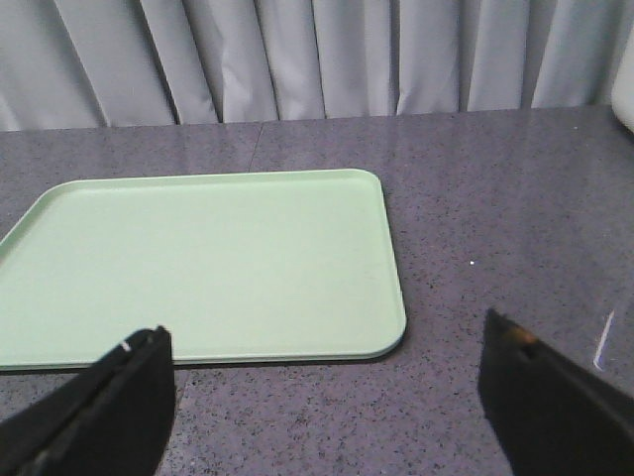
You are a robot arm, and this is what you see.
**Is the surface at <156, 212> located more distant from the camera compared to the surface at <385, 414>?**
Yes

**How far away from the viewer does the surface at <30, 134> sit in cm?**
About 72.7 centimetres

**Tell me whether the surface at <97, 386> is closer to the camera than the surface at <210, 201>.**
Yes

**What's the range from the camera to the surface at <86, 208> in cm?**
About 53.6 centimetres

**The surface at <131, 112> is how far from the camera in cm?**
About 71.8 centimetres

